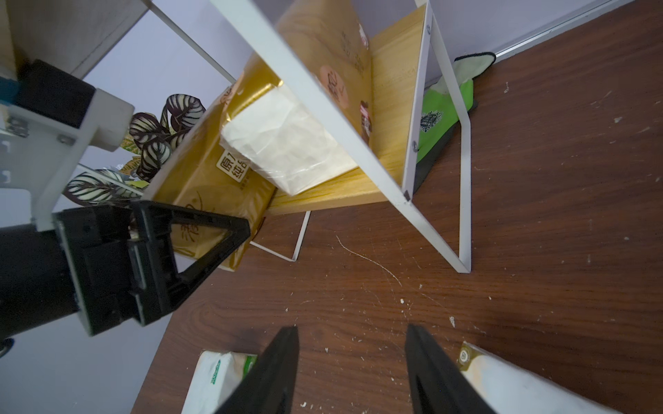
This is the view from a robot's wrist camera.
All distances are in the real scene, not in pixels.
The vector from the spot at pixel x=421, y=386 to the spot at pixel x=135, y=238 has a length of 182 mm.
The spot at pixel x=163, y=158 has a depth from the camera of 350 mm.
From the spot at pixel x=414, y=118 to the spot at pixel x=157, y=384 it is 738 mm.
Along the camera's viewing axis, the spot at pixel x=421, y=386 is 78 mm out.
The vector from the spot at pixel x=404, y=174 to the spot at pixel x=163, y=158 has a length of 376 mm.
